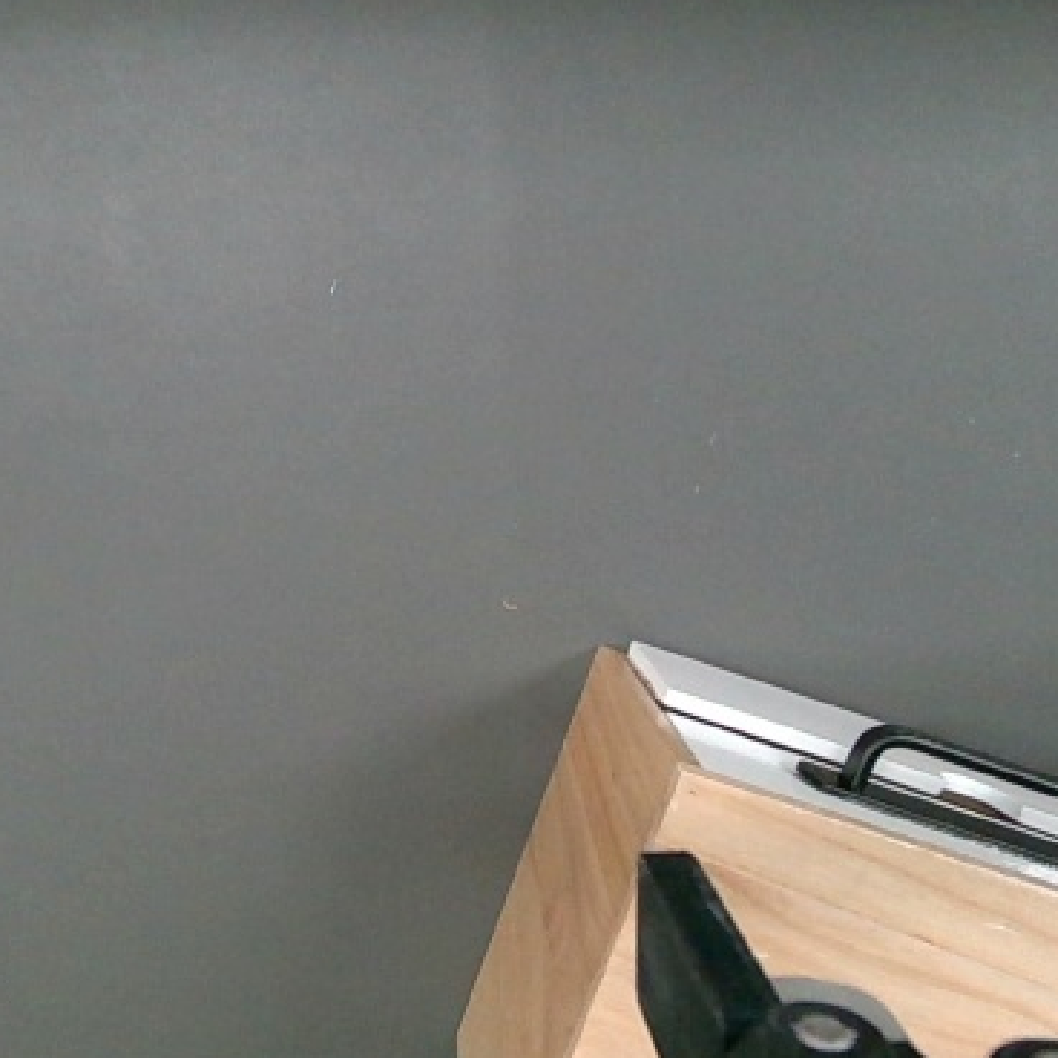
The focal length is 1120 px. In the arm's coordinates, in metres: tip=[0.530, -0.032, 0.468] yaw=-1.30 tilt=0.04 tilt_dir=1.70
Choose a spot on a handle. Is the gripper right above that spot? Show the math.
Handle: pixel (1047, 789)
Where the gripper would land: (408, 549)
Error right in the image ≈ 0.281 m
Error up in the image ≈ -0.090 m
Image right, in the arm's axes = (cos(yaw), sin(yaw)) = (cos(-1.30), sin(-1.30)) = (0.267, -0.964)
Image up, in the arm's axes = (-sin(yaw), cos(yaw)) = (0.964, 0.267)
Move = error right × image right + error up × image up = 0.281 × (0.267, -0.964) + (-0.090) × (0.964, 0.267) = (-0.012, -0.295) m
Goal = tip + move = (0.530, -0.032) + (-0.012, -0.295) = (0.518, -0.327) m
Length of the move = √((-0.012)² + (-0.295)²) = 0.295 m
Lined up (within 0.02 m)? 0.295 ≥ 0.02, so no
